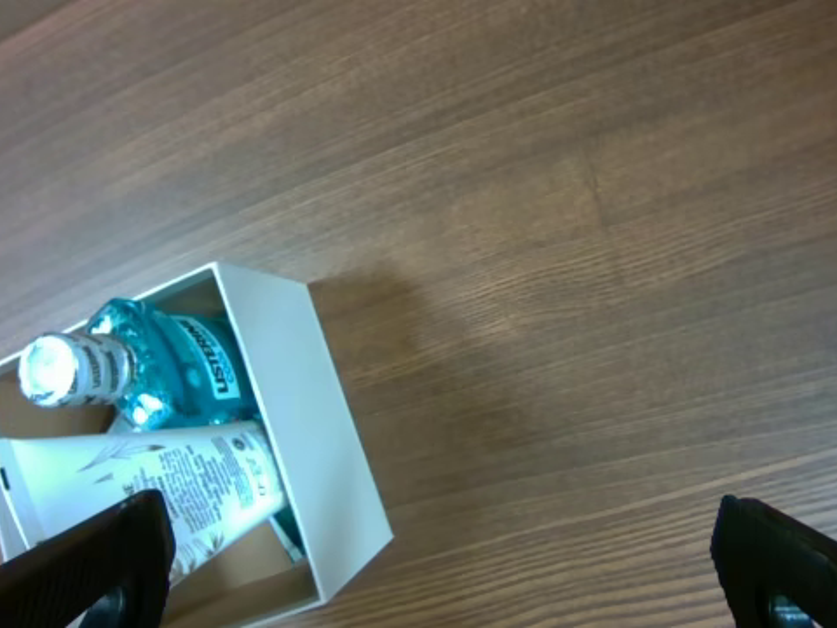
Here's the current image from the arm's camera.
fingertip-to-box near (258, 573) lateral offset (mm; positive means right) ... -139
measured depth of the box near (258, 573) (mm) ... 392
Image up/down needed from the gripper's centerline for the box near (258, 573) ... down
